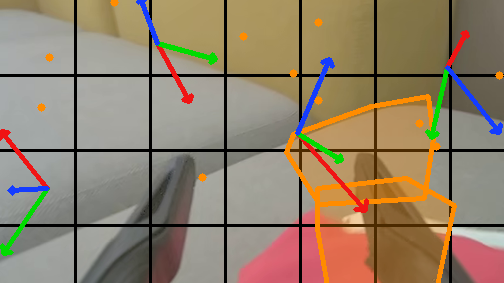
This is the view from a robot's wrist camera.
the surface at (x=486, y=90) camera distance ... 0.782 m.
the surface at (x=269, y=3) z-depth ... 0.777 m.
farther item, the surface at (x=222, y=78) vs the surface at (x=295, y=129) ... The surface at (x=222, y=78).
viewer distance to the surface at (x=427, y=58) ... 0.756 m.
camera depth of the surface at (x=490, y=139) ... 0.459 m.
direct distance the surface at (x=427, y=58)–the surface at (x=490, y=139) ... 0.341 m.
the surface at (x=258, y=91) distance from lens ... 0.744 m.
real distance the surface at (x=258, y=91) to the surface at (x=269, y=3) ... 0.180 m.
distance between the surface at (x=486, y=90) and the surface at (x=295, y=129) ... 0.421 m.
